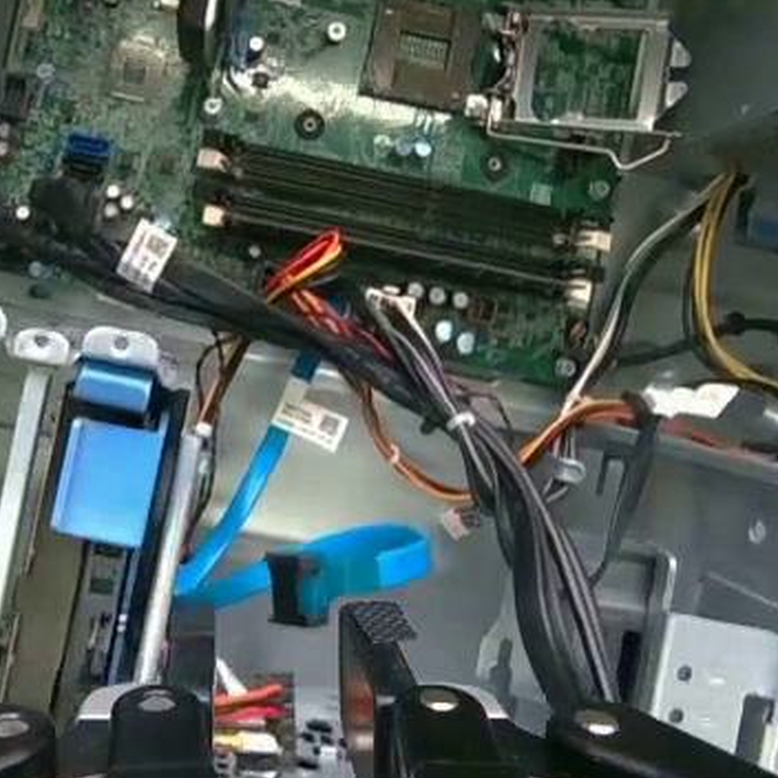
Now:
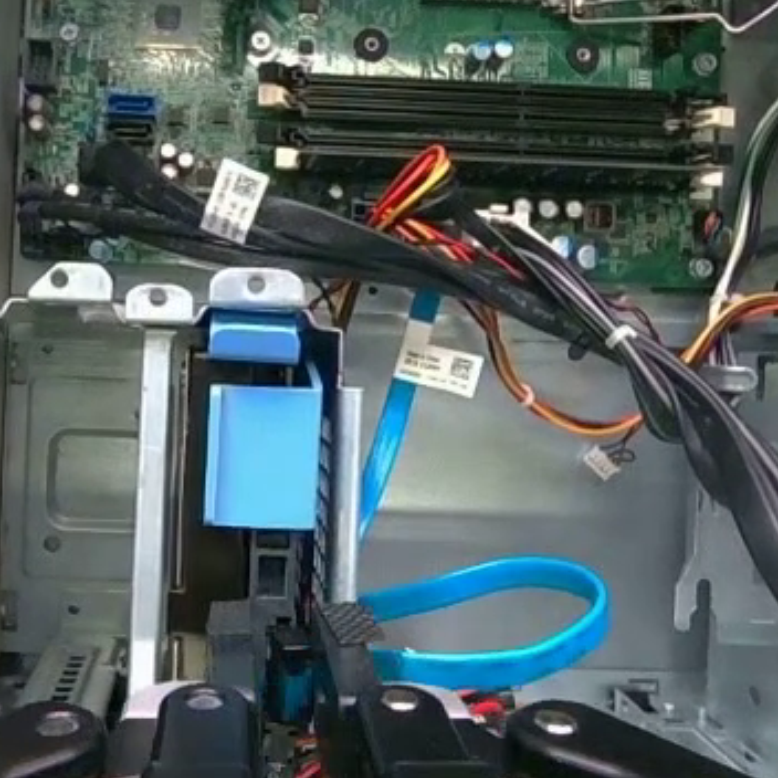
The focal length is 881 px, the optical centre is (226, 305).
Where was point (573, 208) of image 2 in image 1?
[460, 299]
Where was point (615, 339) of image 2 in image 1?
[454, 423]
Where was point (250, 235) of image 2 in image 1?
[157, 286]
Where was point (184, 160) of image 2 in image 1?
[126, 202]
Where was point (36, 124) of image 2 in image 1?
[1, 150]
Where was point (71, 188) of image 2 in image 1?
[22, 211]
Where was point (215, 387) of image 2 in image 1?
[77, 420]
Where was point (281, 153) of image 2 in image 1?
[209, 211]
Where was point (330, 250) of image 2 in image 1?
[223, 310]
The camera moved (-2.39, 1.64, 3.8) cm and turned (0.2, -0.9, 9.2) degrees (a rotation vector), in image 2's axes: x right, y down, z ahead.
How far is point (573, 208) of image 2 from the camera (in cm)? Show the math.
Same point in image 1: (460, 299)
Lens distortion: small
Without the rotation = (460, 299) rotated by (-0.2, 0.9, -9.2) degrees = (471, 263)
Shift in x = 471 - 573 = -102 px
Pixels from centre = 471 - 226 = 245 px
Depth = (focal length · move right - pixels from centre · move ahead) / shift = (881 · (-2.39) - 245 · 3.8) / (-102) = (-2105.59 - 931) / (-102) = -3036.59 / (-102) = 29.8 cm
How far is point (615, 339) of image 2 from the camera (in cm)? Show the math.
Same point in image 1: (454, 423)
Lens distortion: small
Without the rotation = (454, 423) rotated by (-0.2, 0.9, -9.2) degrees = (485, 387)
Shift in x = 485 - 615 = -130 px
Pixels from centre = 485 - 226 = 259 px
Depth = (focal length · move right - pixels from centre · move ahead) / shift = (881 · (-2.39) - 259 · 3.8) / (-130) = (-2105.59 - 984.2) / (-130) = -3089.79 / (-130) = 23.8 cm
